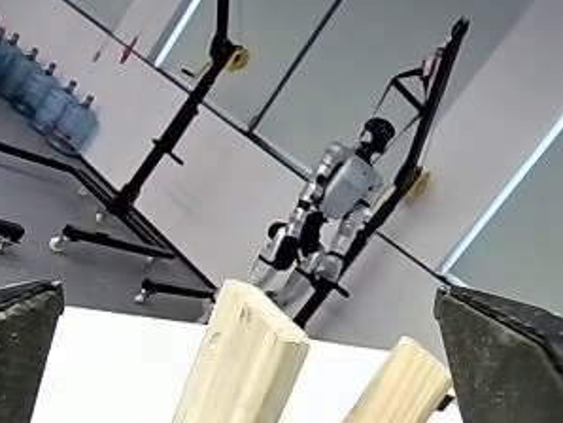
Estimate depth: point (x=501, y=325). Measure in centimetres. 8 centimetres
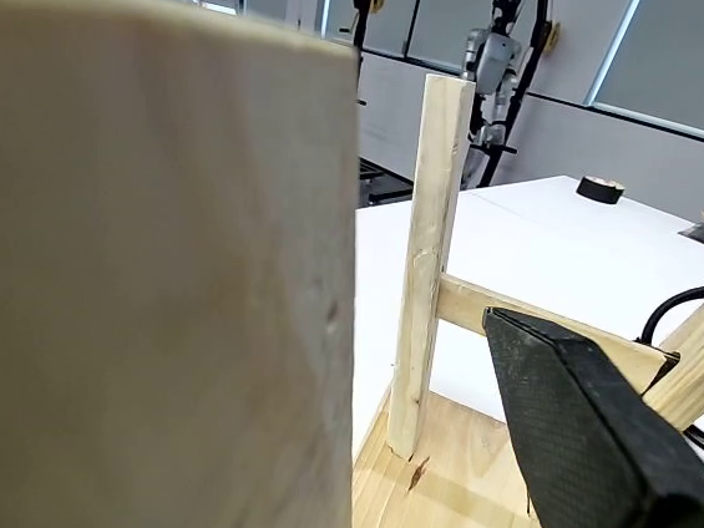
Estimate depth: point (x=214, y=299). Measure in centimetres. 7 centimetres
